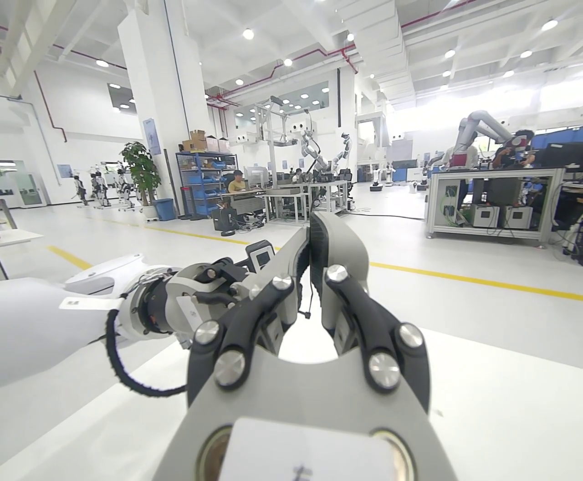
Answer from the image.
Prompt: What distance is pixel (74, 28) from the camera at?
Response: Roughly 398.5cm from the viewpoint.

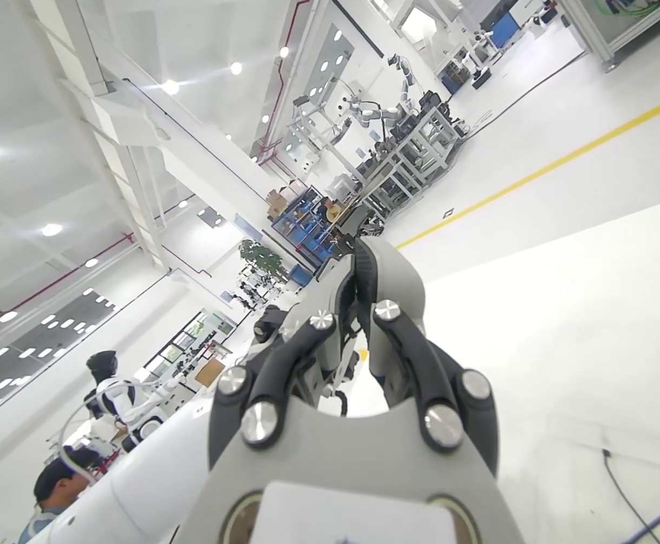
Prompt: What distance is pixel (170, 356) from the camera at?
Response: Roughly 589.0cm from the viewpoint.

